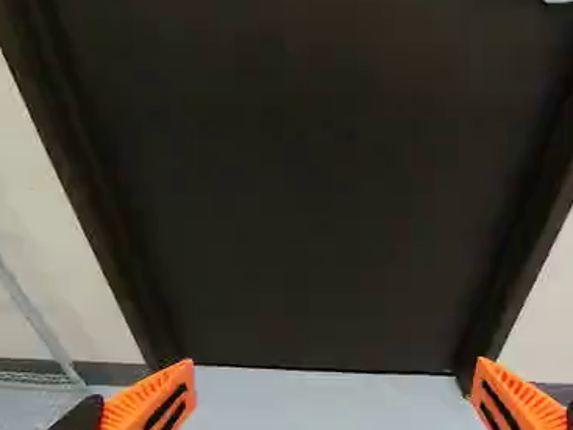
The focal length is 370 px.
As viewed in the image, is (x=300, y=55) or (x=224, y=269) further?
(x=224, y=269)

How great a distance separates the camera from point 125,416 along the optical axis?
5.15 inches

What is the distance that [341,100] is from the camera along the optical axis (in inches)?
29.45

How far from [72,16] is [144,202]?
355 millimetres

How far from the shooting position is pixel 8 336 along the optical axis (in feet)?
3.775

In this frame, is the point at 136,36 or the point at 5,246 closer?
the point at 136,36

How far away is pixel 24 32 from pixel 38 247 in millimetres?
523

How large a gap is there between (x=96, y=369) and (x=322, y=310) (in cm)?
73.4

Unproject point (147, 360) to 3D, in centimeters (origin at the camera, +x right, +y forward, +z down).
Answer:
(-41.1, 108.7, 42.9)

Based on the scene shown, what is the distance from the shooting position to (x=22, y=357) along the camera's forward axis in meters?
1.184

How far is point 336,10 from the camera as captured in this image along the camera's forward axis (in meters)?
0.680

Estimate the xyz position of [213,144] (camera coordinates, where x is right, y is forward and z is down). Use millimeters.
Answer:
(-147, 821, -138)

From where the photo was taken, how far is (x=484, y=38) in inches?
26.25

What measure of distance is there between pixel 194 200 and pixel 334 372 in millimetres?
694

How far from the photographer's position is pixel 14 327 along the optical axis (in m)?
1.130

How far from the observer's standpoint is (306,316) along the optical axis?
1062 mm
